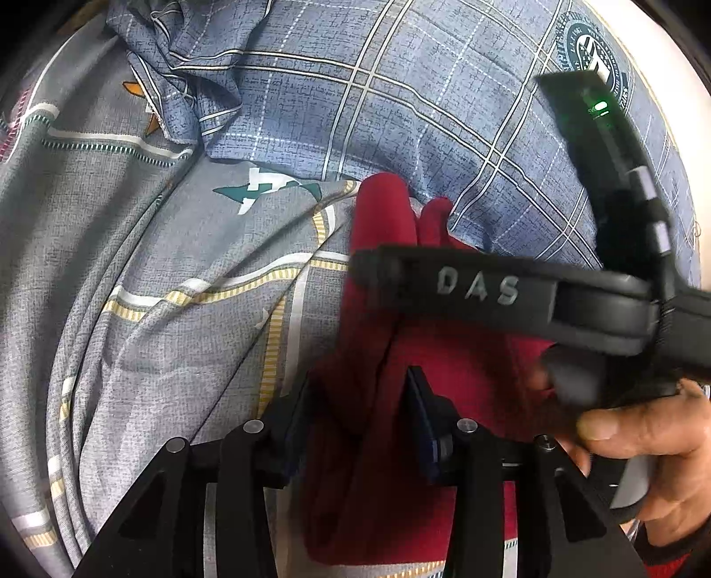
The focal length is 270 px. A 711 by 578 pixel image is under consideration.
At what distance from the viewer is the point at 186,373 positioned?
10.7 centimetres

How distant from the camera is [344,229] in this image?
0.190m

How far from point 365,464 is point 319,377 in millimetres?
39

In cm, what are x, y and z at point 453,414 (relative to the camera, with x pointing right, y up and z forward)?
(3.1, -3.6, 8.1)

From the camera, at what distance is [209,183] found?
0.632 feet

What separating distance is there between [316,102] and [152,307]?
20.7 cm

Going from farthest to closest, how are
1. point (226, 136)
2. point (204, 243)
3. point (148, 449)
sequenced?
1. point (226, 136)
2. point (204, 243)
3. point (148, 449)

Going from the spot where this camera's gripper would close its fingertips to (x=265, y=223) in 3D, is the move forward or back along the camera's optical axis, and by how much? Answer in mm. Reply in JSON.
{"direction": "forward", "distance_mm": 30}

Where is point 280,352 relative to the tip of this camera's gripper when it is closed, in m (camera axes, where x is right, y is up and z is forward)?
(-0.037, 0.010, 0.001)

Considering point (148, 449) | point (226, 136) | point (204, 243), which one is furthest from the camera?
point (226, 136)

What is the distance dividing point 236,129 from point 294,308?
0.191 meters

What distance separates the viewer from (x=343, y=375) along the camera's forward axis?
0.108m

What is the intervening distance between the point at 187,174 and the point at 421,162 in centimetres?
21.2

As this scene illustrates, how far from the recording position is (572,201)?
24.9cm

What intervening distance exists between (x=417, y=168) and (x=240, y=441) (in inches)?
9.94

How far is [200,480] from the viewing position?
0.198ft

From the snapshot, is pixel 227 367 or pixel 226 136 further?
pixel 226 136

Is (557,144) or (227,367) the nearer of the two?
(227,367)

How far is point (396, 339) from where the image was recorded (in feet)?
0.399

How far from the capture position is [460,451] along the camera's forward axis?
6.8 cm

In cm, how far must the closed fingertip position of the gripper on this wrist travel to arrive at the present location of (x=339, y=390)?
2.6

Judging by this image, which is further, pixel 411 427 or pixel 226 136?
pixel 226 136

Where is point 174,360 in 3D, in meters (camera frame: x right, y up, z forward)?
(-0.085, -0.027, 0.108)

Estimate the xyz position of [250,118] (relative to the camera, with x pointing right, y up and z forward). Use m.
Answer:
(-0.099, 0.171, 0.204)

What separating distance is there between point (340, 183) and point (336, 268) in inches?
3.26

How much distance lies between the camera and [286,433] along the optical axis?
0.074m

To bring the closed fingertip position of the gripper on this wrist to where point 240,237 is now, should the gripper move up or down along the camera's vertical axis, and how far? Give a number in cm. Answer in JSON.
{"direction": "up", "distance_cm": 7.2}
